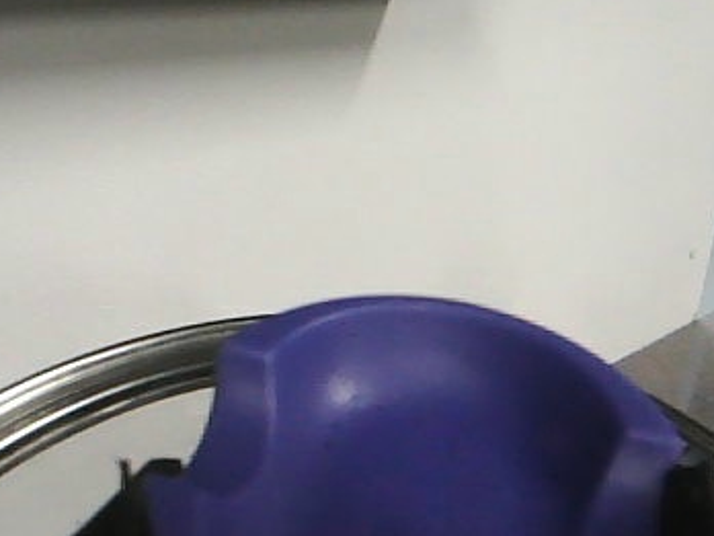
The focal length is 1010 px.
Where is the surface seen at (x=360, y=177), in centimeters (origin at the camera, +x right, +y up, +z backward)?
(0.2, 4.2, -47.3)

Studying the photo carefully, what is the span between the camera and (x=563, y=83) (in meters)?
0.559

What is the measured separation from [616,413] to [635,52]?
0.521 m

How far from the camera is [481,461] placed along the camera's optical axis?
0.124m

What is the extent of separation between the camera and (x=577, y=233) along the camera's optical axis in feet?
2.059

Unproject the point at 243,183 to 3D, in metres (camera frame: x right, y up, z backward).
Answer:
(-0.047, 0.035, -0.426)

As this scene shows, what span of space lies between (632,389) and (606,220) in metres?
0.541

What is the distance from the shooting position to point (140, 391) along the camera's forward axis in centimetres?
18.5

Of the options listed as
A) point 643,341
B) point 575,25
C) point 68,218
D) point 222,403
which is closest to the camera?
point 222,403

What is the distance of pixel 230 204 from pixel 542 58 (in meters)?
0.208

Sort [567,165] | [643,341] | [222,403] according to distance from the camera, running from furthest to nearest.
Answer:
1. [643,341]
2. [567,165]
3. [222,403]

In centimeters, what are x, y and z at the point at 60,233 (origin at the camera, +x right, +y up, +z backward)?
(-10.6, 1.3, -37.4)

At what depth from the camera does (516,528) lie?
0.115 metres

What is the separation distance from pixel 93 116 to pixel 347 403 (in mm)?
265

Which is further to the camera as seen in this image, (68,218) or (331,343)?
(68,218)

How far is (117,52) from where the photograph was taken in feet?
1.196

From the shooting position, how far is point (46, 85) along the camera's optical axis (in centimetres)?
35.0

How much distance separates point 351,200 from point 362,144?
0.027 m

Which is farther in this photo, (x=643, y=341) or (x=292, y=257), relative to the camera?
(x=643, y=341)

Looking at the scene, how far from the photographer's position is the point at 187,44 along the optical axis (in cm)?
38.3

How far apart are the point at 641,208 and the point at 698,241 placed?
11.2cm

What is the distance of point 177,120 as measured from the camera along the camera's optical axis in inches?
15.42

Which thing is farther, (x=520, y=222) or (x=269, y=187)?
(x=520, y=222)
